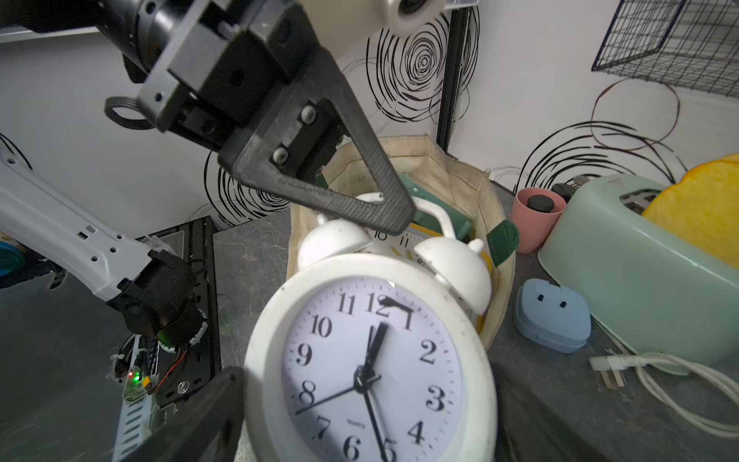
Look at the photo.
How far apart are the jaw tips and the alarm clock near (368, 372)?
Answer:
8 mm
